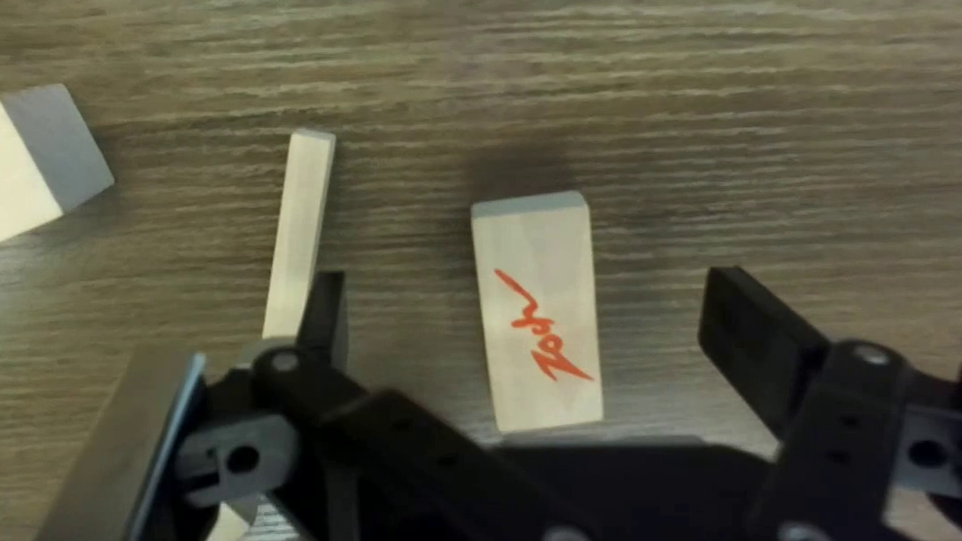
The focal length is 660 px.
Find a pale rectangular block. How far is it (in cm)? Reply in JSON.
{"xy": [529, 229], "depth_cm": 15.4}
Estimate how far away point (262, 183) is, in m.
0.171
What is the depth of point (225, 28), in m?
0.161
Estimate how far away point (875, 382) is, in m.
0.111
